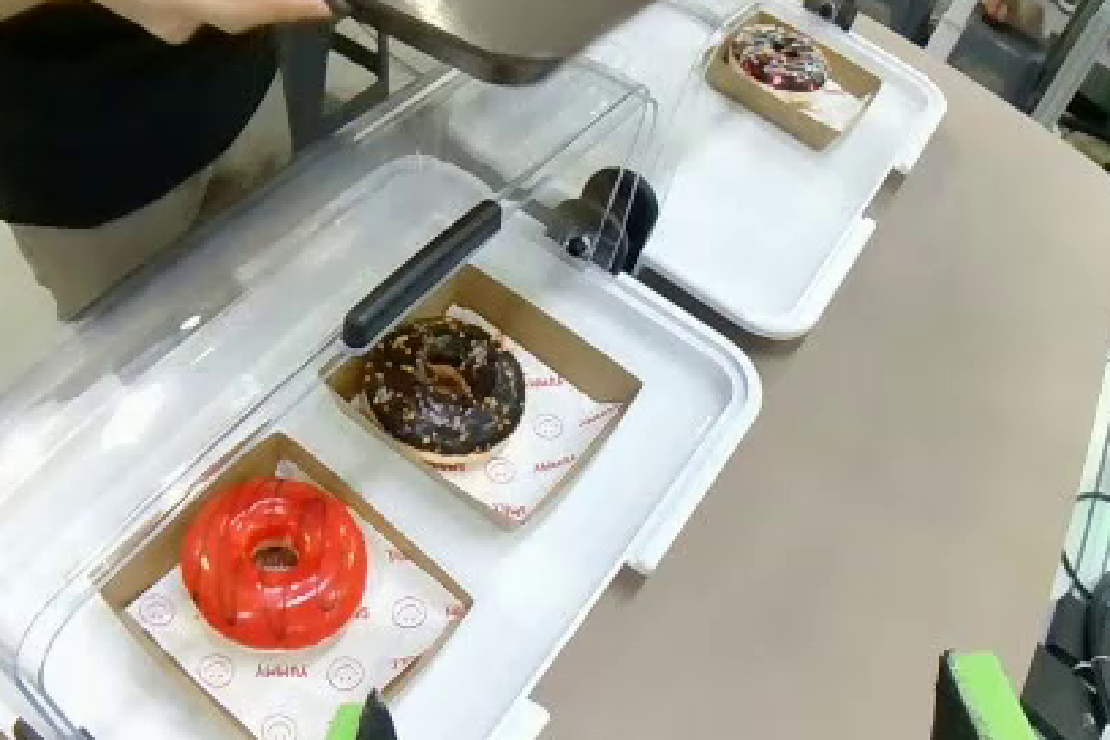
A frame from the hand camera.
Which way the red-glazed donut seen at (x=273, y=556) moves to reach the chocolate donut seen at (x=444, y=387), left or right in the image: right.
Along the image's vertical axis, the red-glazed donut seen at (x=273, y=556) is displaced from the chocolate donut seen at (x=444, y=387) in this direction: down.
